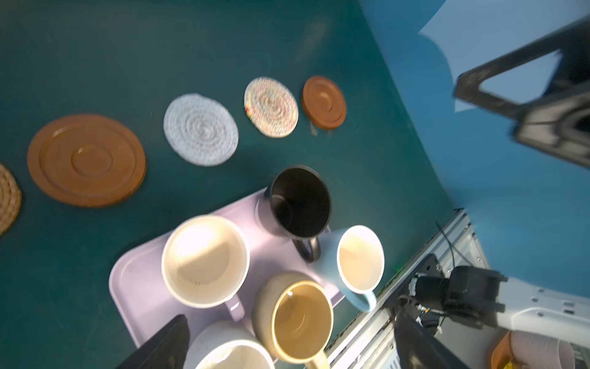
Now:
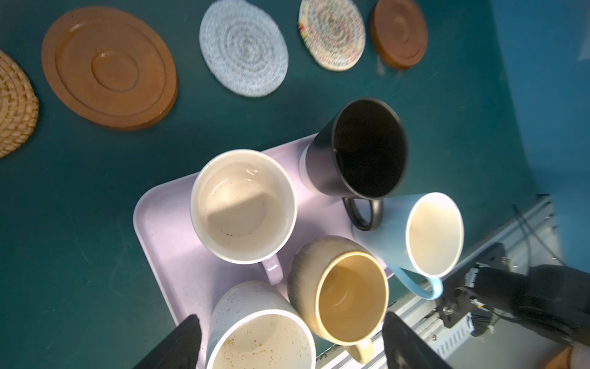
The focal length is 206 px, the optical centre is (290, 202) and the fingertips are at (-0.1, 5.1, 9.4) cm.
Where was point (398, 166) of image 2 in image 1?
[324, 212]
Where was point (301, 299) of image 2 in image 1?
[262, 329]
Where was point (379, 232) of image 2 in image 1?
[321, 262]
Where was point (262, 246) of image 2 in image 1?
[226, 289]
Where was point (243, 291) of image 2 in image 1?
[211, 331]
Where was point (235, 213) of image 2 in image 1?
[202, 264]
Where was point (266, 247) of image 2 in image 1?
[229, 289]
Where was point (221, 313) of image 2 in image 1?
[192, 354]
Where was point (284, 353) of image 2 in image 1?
out of view
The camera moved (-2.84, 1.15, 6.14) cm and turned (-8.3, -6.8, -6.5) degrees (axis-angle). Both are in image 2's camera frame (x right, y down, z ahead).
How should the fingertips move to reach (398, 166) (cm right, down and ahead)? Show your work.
Same point in image 1: (324, 212)
Lens distortion: small
Corrected for the turn = (324, 212) rotated by (8.3, 6.8, 6.5) degrees = (350, 187)
Disparity in x = 350 - 398 = -48 px
Pixels from centre = 350 - 290 = 60 px
Depth = (focal length * move right - pixels from centre * move ahead) / disparity = (206 * (-2.84) - 60 * 6.14) / (-48) = (-585.04 - 368.4) / (-48) = -953.44 / (-48) = 19.9 cm
Right of the camera ≈ 10.4 cm
Down from the camera ≈ -3.3 cm
Offset = (right, down, depth) - fingertips = (10.4, -3.3, 19.9) - (-0.1, 5.1, 9.4) = (10.5, -8.4, 10.5) cm
Between the fingers? no
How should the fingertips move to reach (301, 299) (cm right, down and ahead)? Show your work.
Same point in image 1: (262, 329)
Lens distortion: small
Corrected for the turn = (262, 329) rotated by (8.3, 6.8, 6.5) degrees = (276, 288)
Disparity in x = 276 - 301 = -25 px
Pixels from centre = 276 - 290 = -14 px
Depth = (focal length * move right - pixels from centre * move ahead) / disparity = (206 * (-2.84) - (-14) * 6.14) / (-25) = (-585.04 - (-85.96)) / (-25) = -499.08 / (-25) = 20.0 cm
Right of the camera ≈ 1.0 cm
Down from the camera ≈ 8.7 cm
Offset = (right, down, depth) - fingertips = (1.0, 8.7, 20.0) - (-0.1, 5.1, 9.4) = (1.1, 3.6, 10.6) cm
Between the fingers? no
